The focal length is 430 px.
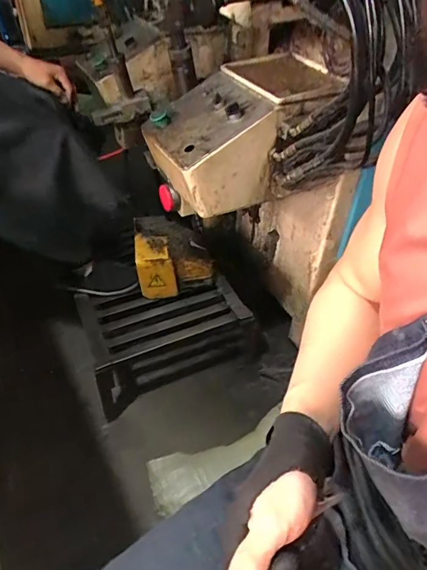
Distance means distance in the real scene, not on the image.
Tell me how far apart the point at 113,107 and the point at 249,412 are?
38.19 inches

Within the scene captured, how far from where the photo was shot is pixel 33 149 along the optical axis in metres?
1.155

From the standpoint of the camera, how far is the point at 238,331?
4.668 ft

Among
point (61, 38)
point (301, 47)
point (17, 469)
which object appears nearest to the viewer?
point (301, 47)

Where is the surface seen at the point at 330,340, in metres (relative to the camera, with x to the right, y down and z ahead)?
(0.120, 0.056, 0.438)

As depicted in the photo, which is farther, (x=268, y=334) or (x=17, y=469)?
(x=268, y=334)

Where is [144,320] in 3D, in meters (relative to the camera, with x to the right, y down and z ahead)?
(-0.198, 0.103, 1.235)

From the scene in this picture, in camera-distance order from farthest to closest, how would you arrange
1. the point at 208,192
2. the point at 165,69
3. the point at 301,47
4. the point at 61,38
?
1. the point at 61,38
2. the point at 165,69
3. the point at 301,47
4. the point at 208,192

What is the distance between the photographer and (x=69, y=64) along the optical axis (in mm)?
1539

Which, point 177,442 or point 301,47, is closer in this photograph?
point 301,47

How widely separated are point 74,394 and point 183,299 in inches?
16.89

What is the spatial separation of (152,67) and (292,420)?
1184 mm

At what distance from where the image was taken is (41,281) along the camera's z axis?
121.0cm

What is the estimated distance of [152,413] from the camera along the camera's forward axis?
1.328 metres

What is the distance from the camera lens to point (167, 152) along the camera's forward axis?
861 mm

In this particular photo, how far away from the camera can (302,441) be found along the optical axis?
1.118 ft

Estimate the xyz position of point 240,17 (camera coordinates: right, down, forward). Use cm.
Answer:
(4.9, -48.5, 77.7)

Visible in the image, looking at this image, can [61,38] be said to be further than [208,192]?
Yes

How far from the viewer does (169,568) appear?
0.399m

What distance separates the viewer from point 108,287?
4.371 ft

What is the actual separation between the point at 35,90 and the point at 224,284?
0.714m

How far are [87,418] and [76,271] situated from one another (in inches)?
17.10

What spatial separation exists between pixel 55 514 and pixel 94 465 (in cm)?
15.1
